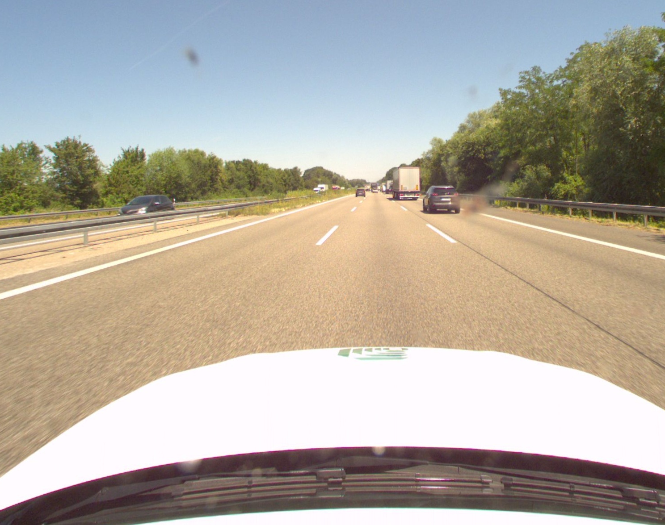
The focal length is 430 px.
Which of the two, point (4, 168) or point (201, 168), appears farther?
point (201, 168)

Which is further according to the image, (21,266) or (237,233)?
(237,233)

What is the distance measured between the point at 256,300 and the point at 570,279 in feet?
16.0

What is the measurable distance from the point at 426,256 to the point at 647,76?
61.6ft

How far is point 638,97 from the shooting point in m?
18.2

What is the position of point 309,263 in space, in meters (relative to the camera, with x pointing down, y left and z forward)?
(-0.02, 0.43, 9.12)

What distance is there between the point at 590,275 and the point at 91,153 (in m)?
49.8

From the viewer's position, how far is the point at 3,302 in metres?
6.66

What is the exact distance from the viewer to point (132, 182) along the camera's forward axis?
189ft

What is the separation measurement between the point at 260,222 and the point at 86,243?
26.2 feet

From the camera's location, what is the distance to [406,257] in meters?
9.26

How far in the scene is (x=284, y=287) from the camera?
686cm

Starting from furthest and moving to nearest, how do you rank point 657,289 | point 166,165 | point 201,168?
point 201,168 → point 166,165 → point 657,289

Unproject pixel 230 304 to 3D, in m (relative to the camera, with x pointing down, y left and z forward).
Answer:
(0.51, 1.31, 6.03)

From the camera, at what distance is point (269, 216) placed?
82.9ft

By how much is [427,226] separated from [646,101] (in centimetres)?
1277

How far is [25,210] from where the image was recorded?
3951cm

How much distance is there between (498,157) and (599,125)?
2295 cm

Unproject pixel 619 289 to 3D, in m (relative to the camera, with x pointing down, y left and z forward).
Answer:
(0.38, -4.11, 6.05)

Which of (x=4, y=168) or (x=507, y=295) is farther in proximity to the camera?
(x=4, y=168)

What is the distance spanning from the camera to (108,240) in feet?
47.6

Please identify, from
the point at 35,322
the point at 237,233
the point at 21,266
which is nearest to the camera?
the point at 35,322

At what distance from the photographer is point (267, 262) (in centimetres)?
925
